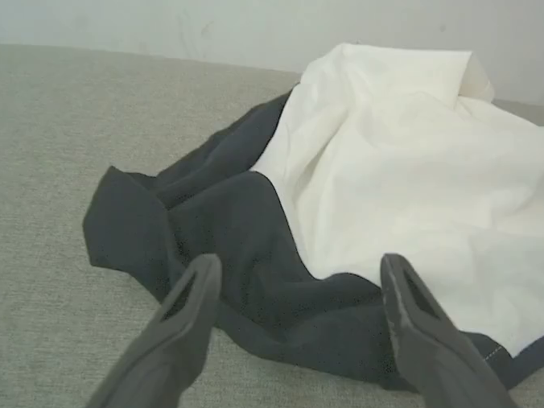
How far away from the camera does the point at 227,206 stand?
0.214m

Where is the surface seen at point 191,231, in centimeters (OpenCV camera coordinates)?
(-4.0, 1.4, 20.3)

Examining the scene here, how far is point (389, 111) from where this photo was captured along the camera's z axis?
0.276 m

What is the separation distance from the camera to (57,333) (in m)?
0.198

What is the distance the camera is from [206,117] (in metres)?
0.348

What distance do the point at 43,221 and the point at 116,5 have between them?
42.1 centimetres

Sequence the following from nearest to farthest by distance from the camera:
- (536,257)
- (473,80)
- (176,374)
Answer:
1. (176,374)
2. (536,257)
3. (473,80)

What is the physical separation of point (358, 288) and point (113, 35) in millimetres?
544

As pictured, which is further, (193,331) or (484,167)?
(484,167)

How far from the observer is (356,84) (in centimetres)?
32.4

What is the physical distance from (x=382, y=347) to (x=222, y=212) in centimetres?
10.4

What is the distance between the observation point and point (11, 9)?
562mm

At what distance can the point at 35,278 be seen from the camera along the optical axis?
217 mm

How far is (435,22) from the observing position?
556 mm

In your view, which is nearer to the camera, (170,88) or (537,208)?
(537,208)

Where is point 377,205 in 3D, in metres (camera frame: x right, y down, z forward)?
(0.066, 0.001, 0.244)

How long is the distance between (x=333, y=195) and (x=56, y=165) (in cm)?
19.0

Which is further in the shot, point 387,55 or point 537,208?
point 387,55

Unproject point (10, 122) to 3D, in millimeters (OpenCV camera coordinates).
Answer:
(-202, -63, 326)

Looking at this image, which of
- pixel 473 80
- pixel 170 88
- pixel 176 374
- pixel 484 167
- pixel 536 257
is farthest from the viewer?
pixel 170 88

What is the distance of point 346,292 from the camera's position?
197mm

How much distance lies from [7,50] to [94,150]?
263 mm

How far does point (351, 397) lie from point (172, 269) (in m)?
0.104
